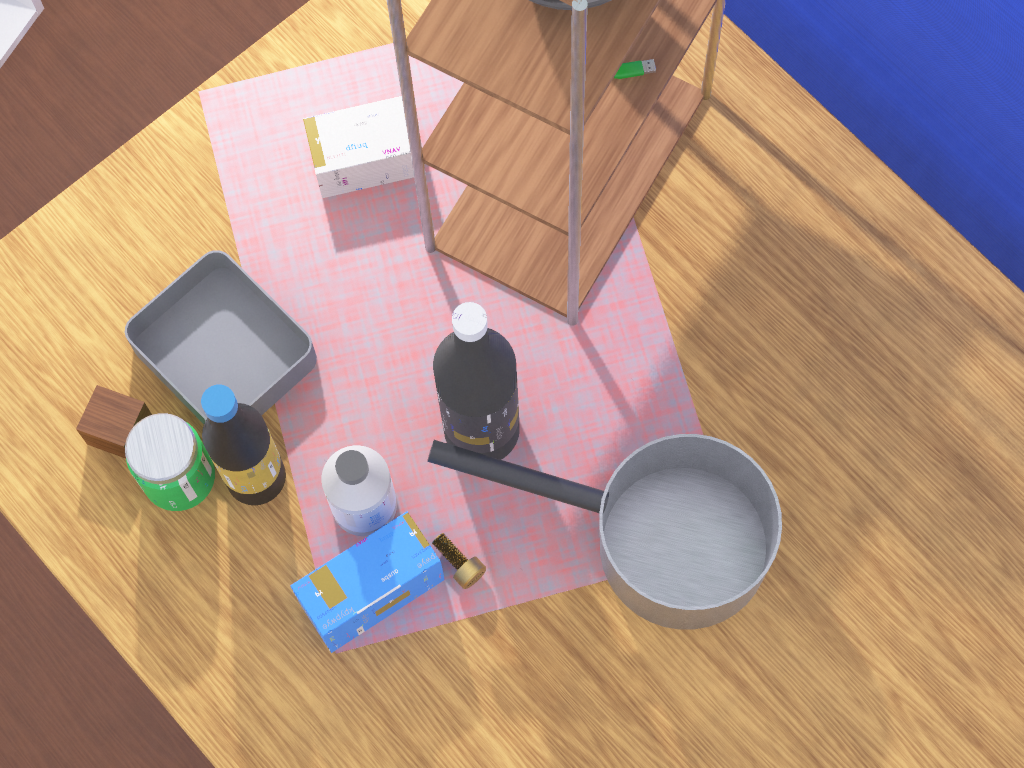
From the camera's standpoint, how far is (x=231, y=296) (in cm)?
200.2

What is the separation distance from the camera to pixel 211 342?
78.16 inches

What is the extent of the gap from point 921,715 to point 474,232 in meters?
0.656

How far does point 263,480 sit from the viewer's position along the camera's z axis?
1.870 meters

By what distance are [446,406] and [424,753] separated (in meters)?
0.332

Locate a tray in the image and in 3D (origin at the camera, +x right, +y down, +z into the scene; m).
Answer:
(220, 337), at (-0.297, -0.047, 1.987)

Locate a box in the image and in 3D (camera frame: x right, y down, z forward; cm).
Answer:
(369, 581), at (-13.3, 18.5, 182.4)

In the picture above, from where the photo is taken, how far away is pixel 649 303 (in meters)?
1.993

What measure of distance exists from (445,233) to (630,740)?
55.1 cm

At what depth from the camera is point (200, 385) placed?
1.970m

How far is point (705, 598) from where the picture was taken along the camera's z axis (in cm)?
188.5

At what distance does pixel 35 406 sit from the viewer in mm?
1970

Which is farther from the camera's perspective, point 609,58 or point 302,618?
point 302,618

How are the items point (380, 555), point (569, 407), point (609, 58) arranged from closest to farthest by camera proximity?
point (609, 58)
point (380, 555)
point (569, 407)

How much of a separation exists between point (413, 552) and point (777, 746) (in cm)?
38.9

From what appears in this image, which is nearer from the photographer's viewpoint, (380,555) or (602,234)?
(380,555)

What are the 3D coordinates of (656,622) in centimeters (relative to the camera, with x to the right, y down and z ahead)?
(13.9, 22.9, 187.4)

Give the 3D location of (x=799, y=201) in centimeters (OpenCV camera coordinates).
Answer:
(29.9, -19.0, 202.8)

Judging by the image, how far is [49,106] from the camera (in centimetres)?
313.3
